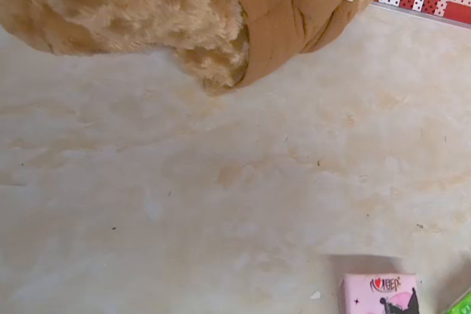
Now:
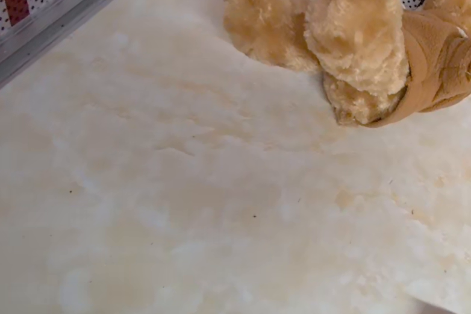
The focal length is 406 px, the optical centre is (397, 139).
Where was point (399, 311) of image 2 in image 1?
[314, 275]
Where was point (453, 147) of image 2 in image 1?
[363, 78]
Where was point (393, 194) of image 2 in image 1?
[290, 151]
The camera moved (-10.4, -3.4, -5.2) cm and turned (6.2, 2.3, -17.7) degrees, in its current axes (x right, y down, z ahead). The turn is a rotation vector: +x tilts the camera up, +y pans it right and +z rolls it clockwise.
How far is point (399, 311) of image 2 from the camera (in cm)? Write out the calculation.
In image 1: (314, 275)
Lens distortion: small, but non-square pixels can throw off triangulation
Estimated depth ~ 33.4 cm
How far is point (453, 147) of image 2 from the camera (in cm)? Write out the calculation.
In image 1: (363, 78)
Lens distortion: small
Without the rotation = (363, 78) rotated by (-6.2, -2.3, 17.7) degrees = (361, 112)
Shift in x = 361 - 453 = -92 px
Pixels from centre = 361 - 397 = -36 px
Depth = (focal length * move right - pixels from centre * move ahead) / shift = (406 * (-10.4) - (-36) * (-5.2)) / (-92) = (-4222.4 - 187.2) / (-92) = -4409.6 / (-92) = 47.9 cm
